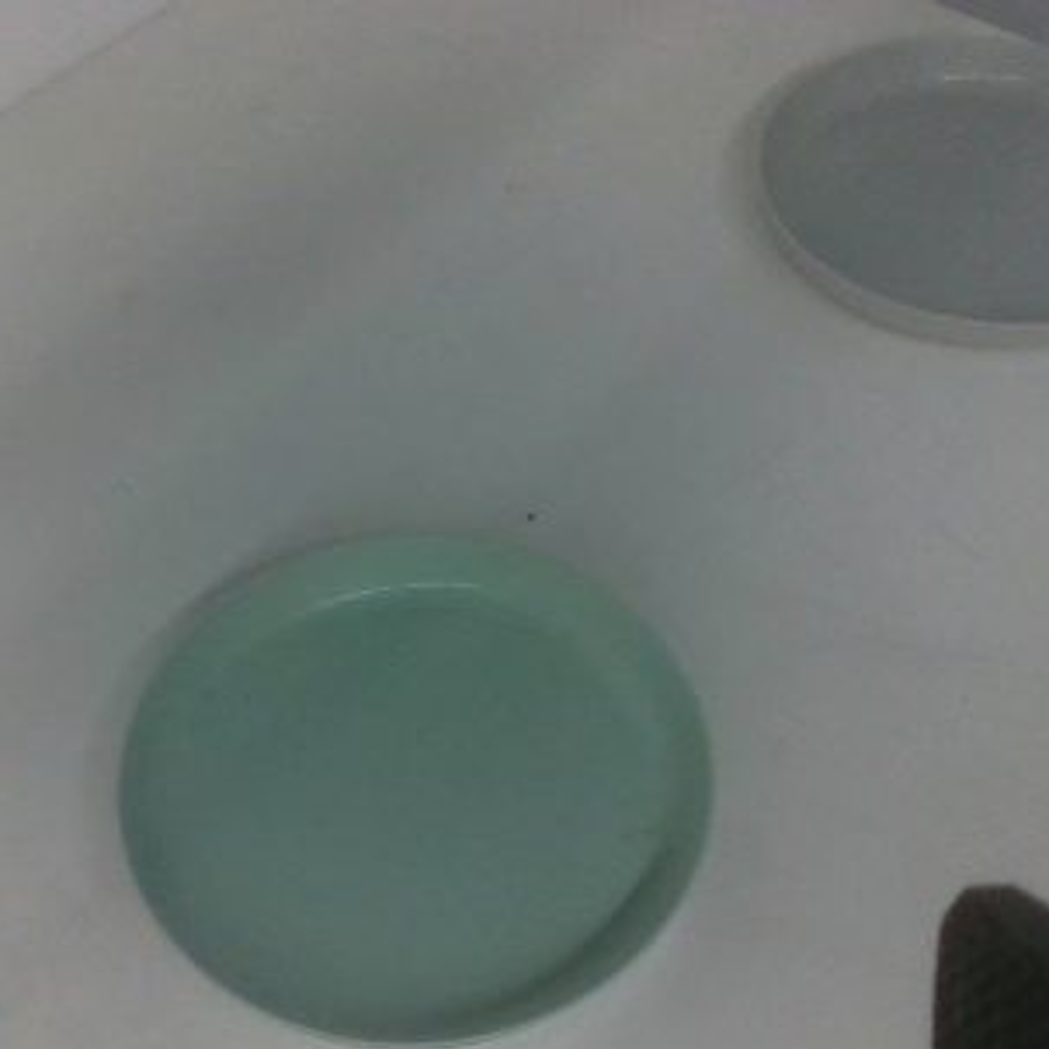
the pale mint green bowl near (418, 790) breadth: 189 millimetres.
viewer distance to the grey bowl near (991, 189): 675 millimetres.
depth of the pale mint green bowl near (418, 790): 515 millimetres.
